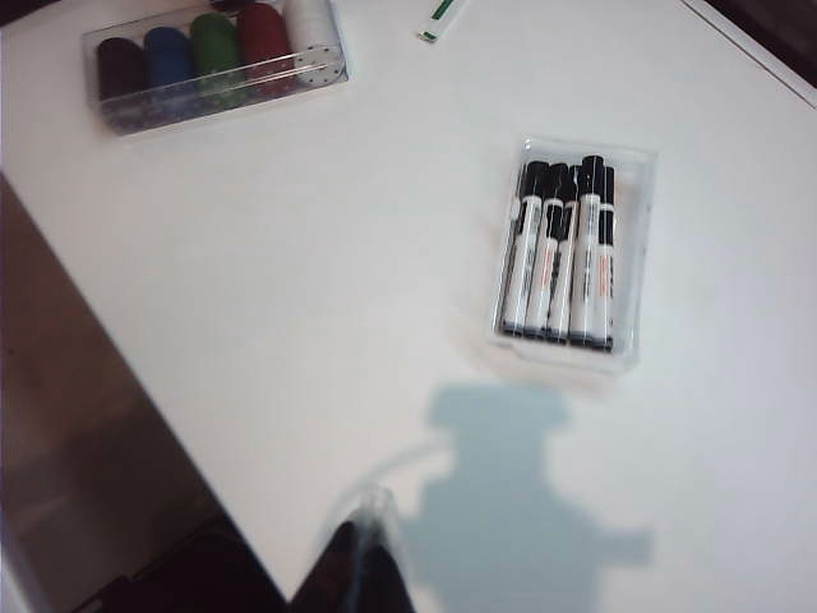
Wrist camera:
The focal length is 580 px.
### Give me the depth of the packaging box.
42.9cm from the camera.

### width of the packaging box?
Just about 10.4cm.

